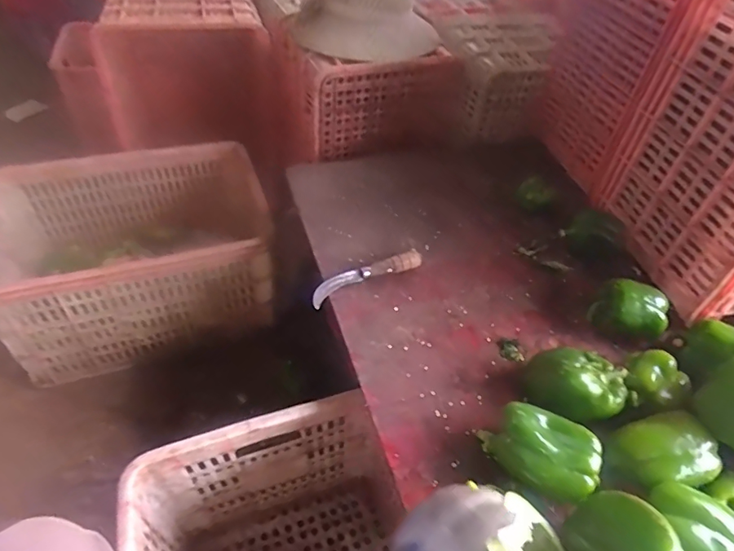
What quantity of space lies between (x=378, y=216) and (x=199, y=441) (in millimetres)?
511

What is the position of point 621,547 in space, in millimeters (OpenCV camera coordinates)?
(241, 258, 453)

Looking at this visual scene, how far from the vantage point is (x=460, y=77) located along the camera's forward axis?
124.9 cm

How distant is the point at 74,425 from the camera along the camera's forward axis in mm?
1094

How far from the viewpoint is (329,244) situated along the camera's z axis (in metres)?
0.881

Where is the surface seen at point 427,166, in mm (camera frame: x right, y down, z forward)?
(165, -296, 1299)

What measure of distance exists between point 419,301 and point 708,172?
0.469m

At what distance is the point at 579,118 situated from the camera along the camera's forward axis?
108.5 cm

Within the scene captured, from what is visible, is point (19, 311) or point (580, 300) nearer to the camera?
point (580, 300)

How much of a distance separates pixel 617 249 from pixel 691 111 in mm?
241

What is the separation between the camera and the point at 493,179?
51.03 inches

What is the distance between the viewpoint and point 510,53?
1.229 metres

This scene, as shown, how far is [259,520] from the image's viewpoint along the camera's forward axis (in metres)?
0.897

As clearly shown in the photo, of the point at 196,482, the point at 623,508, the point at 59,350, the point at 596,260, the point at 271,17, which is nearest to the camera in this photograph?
the point at 623,508

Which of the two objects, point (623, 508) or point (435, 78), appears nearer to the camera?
point (623, 508)

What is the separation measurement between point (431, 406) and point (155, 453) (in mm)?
374

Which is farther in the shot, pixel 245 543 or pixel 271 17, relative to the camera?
pixel 271 17

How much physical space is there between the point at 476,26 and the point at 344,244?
946 millimetres

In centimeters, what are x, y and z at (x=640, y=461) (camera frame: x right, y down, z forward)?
(30.8, 21.0, 53.8)

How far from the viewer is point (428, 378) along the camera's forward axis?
65.7cm

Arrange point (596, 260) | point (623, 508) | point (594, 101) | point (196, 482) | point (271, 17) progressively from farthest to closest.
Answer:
point (271, 17) → point (594, 101) → point (596, 260) → point (196, 482) → point (623, 508)

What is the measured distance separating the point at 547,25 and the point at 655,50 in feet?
2.192

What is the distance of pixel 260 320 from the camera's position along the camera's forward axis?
1.293 meters
